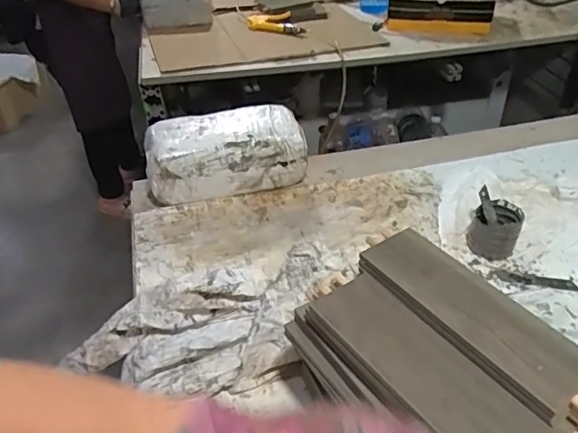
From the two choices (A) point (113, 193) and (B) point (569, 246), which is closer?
(B) point (569, 246)

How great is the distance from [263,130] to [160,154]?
0.163m

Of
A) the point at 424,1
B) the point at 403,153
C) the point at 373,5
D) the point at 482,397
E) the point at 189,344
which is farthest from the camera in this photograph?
the point at 373,5

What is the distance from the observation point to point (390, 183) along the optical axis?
86.1 cm

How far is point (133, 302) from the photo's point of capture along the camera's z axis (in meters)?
0.655

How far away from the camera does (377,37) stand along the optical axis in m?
1.569

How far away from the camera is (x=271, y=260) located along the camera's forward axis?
734 millimetres

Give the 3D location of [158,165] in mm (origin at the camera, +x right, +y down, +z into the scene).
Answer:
(-195, -77, 789)

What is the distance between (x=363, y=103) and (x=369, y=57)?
0.474 meters

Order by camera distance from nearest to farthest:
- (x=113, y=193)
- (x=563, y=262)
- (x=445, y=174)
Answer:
(x=563, y=262) → (x=445, y=174) → (x=113, y=193)

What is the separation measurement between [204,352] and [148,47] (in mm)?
1283

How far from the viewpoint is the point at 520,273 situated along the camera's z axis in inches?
26.95

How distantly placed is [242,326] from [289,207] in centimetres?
29.7

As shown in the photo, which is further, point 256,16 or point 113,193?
point 113,193

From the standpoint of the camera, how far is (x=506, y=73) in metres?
1.851

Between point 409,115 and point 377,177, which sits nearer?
point 377,177

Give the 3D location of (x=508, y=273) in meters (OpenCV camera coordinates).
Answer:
(0.294, 0.076, 0.685)

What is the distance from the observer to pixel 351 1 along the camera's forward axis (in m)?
1.779

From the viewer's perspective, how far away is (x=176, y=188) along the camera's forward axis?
817mm

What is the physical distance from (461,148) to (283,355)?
61.5 cm

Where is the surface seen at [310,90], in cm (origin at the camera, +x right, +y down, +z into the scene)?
(7.6, -44.5, 183.5)

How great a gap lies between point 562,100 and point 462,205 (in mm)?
1073

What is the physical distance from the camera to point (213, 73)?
1.411 m
